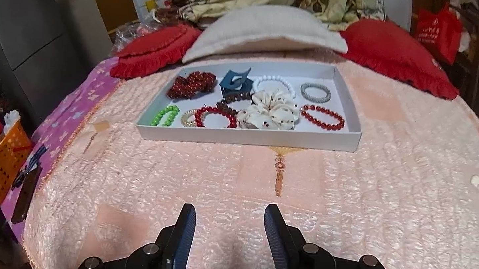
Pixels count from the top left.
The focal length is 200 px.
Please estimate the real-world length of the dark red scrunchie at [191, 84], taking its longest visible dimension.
Approx. 10.3cm.
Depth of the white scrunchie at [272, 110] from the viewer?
Approx. 27.4cm.
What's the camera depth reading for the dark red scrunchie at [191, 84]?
Approx. 36.7cm.
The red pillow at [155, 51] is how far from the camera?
Approx. 51.0cm.
